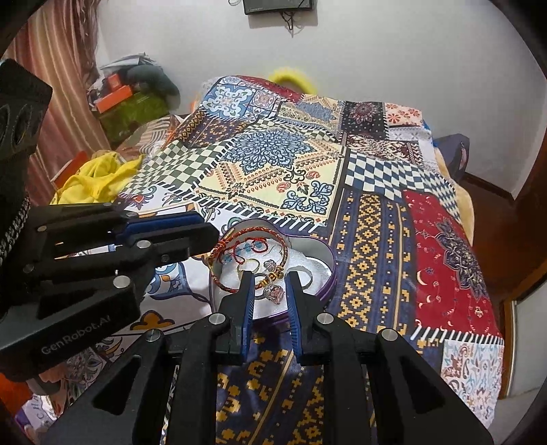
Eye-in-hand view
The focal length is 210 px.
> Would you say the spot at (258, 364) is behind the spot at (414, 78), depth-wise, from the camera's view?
nope
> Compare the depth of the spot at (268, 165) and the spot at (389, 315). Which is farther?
the spot at (268, 165)
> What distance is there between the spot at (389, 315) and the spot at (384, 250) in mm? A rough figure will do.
65 millimetres
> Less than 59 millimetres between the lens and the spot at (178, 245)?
nope
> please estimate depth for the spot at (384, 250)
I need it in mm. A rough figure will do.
179 millimetres
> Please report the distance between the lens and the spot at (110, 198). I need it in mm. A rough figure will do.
454 millimetres
